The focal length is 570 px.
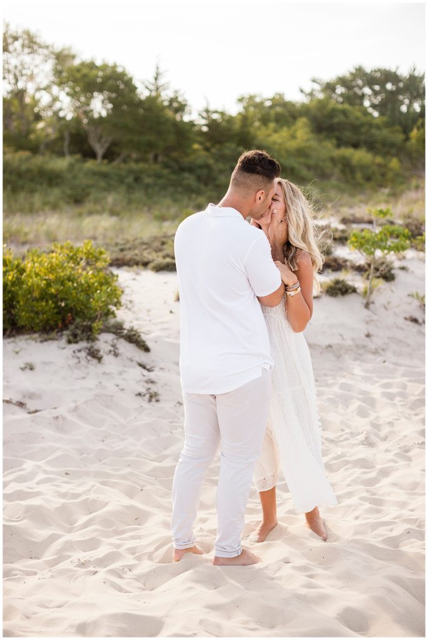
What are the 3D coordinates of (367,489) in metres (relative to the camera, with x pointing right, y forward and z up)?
(1.24, 4.58, -1.36)

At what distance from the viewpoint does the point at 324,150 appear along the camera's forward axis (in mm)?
30281

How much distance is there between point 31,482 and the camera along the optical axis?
4.58 meters

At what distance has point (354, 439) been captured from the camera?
222 inches

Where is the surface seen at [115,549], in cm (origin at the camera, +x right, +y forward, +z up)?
(-65, 374, -150)

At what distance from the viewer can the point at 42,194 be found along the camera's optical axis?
62.8 ft

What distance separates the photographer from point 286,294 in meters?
3.37

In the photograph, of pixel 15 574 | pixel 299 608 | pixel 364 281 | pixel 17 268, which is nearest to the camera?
pixel 299 608

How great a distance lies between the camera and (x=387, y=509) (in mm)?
4215

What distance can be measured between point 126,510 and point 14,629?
4.97 feet

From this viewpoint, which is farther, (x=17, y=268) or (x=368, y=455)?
(x=17, y=268)

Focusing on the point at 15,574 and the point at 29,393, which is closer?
the point at 15,574

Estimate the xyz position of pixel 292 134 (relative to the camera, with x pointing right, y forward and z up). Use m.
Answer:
(4.36, 31.75, 10.29)

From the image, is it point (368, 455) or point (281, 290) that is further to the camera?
point (368, 455)

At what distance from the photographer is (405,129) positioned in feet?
121

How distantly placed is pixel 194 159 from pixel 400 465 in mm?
23143

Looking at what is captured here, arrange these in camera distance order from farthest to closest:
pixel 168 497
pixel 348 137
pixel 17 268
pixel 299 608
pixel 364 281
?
pixel 348 137 > pixel 364 281 > pixel 17 268 > pixel 168 497 > pixel 299 608

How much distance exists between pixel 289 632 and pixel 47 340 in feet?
16.2

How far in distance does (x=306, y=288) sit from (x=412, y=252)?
9089 mm

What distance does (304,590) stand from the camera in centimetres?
304

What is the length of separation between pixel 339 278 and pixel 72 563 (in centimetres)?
759

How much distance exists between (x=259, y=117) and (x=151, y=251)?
24.4 metres

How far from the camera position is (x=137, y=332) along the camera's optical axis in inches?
291
